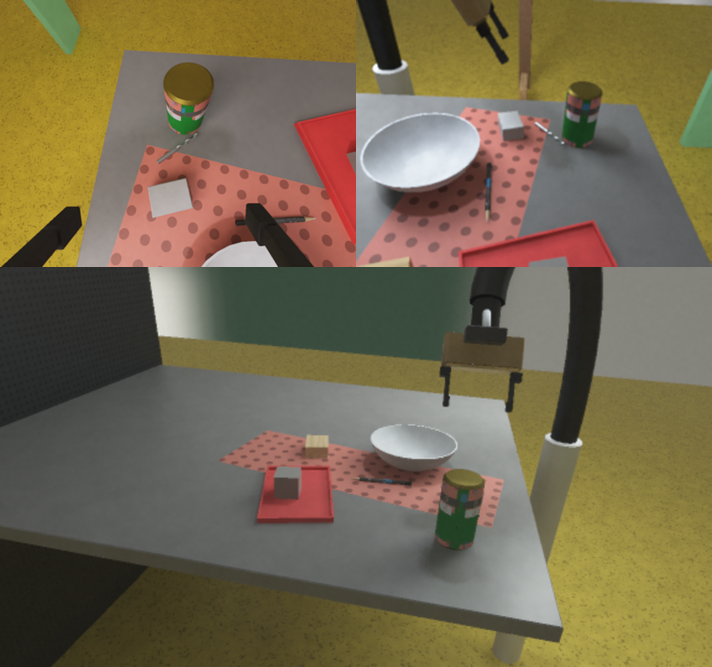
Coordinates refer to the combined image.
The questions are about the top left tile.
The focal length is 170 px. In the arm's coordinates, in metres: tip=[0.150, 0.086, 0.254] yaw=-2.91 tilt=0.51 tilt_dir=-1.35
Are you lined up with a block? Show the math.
Block: pixel (169, 197)
Where the gripper would land: (171, 202)
Error right in the image ≈ -0.003 m
Error up in the image ≈ 0.007 m
Image right, in the arm's axes = (cos(yaw), sin(yaw)) = (cos(-2.91), sin(-2.91)) = (-0.973, -0.230)
Image up, in the arm's axes = (-sin(yaw), cos(yaw)) = (0.230, -0.973)
Move = error right × image right + error up × image up = -0.003 × (-0.973, -0.230) + 0.007 × (0.230, -0.973) = (0.005, -0.006) m
New position = tip + move = (0.150, 0.086) + (0.005, -0.006) = (0.155, 0.080) m
Length of the move = √(0.005² + (-0.006)²) = 0.008 m
Lined up (within 0.02 m)? 0.008 < 0.02, so yes
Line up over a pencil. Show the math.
Pencil: pixel (280, 220)
Where the gripper would land: (171, 202)
Error right in the image ≈ 0.171 m
Error up in the image ≈ -0.030 m
Image right, in the arm's axes = (cos(yaw), sin(yaw)) = (cos(-2.91), sin(-2.91)) = (-0.973, -0.230)
Image up, in the arm's axes = (-sin(yaw), cos(yaw)) = (0.230, -0.973)
Move = error right × image right + error up × image up = 0.171 × (-0.973, -0.230) + (-0.030) × (0.230, -0.973) = (-0.173, -0.010) m
New position = tip + move = (0.150, 0.086) + (-0.173, -0.010) = (-0.023, 0.076) m
Length of the move = √((-0.173)² + (-0.010)²) = 0.173 m
Lined up already (within 0.02 m)? 0.173 ≥ 0.02, so no
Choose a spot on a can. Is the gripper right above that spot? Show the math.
Can: pixel (187, 96)
Where the gripper would land: (171, 202)
Error right in the image ≈ 0.022 m
Error up in the image ≈ 0.125 m
Image right, in the arm's axes = (cos(yaw), sin(yaw)) = (cos(-2.91), sin(-2.91)) = (-0.973, -0.230)
Image up, in the arm's axes = (-sin(yaw), cos(yaw)) = (0.230, -0.973)
Move = error right × image right + error up × image up = 0.022 × (-0.973, -0.230) + 0.125 × (0.230, -0.973) = (0.007, -0.127) m
New position = tip + move = (0.150, 0.086) + (0.007, -0.127) = (0.157, -0.041) m
Length of the move = √(0.007² + (-0.127)²) = 0.127 m
Lined up (within 0.02 m)? 0.127 ≥ 0.02, so no
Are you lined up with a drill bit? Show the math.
Drill bit: pixel (176, 149)
Where the gripper would land: (171, 202)
Error right in the image ≈ 0.007 m
Error up in the image ≈ 0.088 m
Image right, in the arm's axes = (cos(yaw), sin(yaw)) = (cos(-2.91), sin(-2.91)) = (-0.973, -0.230)
Image up, in the arm's axes = (-sin(yaw), cos(yaw)) = (0.230, -0.973)
Move = error right × image right + error up × image up = 0.007 × (-0.973, -0.230) + 0.088 × (0.230, -0.973) = (0.013, -0.087) m
New position = tip + move = (0.150, 0.086) + (0.013, -0.087) = (0.163, -0.001) m
Length of the move = √(0.013² + (-0.087)²) = 0.088 m
Lined up (within 0.02 m)? 0.088 ≥ 0.02, so no
